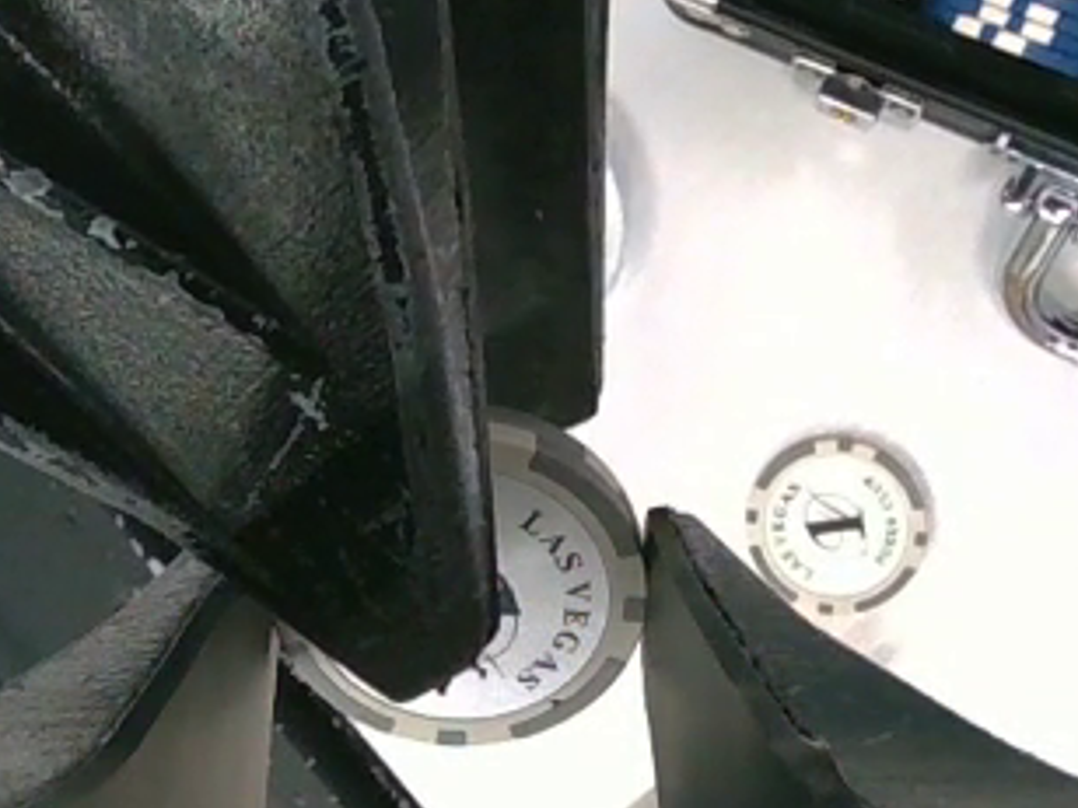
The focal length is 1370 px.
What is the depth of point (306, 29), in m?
0.087
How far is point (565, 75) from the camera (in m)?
0.134
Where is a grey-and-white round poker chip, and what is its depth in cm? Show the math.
Pixel: (834, 505)
Edge pixels: (775, 459), (901, 586)
Size in the image = √((901 - 775)² + (586 - 459)²) = 179 px
True size ≈ 4.0 cm
Depth = focal length × true size / size in the image = 1370 × 4.0 / 179 = 30.6 cm
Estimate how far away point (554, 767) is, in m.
0.328
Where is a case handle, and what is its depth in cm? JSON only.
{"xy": [1062, 208], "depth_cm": 27.2}
